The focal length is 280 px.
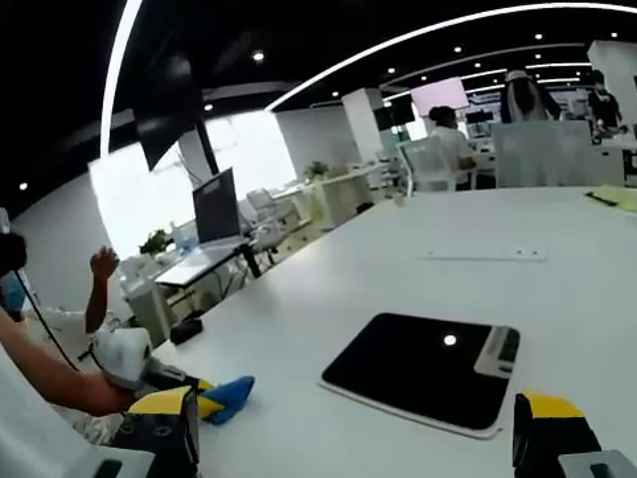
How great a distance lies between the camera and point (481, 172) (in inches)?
84.40

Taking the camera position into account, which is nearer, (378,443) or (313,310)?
(378,443)

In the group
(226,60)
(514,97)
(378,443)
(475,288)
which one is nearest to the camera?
(378,443)

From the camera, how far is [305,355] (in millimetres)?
399

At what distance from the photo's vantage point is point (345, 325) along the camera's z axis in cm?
44.2

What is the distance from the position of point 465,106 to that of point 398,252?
100.12 inches

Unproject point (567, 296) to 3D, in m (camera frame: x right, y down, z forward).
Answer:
(0.363, 0.073, 0.280)

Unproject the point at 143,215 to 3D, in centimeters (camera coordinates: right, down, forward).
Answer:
(-277.2, -43.7, 377.0)

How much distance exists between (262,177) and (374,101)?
9.774 feet

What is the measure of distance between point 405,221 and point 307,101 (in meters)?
5.834

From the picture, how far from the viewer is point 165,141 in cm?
84.4

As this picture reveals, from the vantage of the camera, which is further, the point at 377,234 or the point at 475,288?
the point at 377,234

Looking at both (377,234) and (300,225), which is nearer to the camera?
(377,234)

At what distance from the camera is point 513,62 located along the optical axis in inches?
161.86

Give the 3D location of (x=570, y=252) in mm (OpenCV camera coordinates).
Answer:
(475, 10, 368)

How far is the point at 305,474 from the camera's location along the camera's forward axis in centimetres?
20.2

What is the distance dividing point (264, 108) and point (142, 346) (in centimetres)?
577.6

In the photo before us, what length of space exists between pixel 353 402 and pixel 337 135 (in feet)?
22.028

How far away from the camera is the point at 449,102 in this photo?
7.977 feet

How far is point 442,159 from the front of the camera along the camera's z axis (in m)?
2.020

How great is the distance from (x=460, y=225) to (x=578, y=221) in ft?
1.104

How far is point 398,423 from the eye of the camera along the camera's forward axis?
23.0 centimetres

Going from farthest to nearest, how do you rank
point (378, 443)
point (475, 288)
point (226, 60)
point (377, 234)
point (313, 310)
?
point (226, 60) > point (377, 234) > point (313, 310) > point (475, 288) > point (378, 443)
